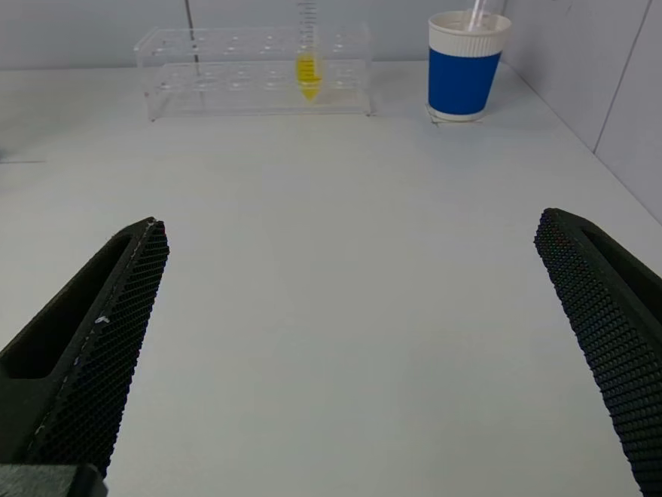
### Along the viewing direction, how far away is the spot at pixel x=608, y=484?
9 inches.

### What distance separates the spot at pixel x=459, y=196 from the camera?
16 inches.

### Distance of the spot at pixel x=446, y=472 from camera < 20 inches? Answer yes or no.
Yes.

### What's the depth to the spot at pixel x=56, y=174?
17 inches.

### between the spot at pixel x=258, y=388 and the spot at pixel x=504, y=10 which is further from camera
The spot at pixel x=504, y=10.

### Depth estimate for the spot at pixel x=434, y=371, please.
10 inches.

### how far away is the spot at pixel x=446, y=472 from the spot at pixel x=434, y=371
2 inches.

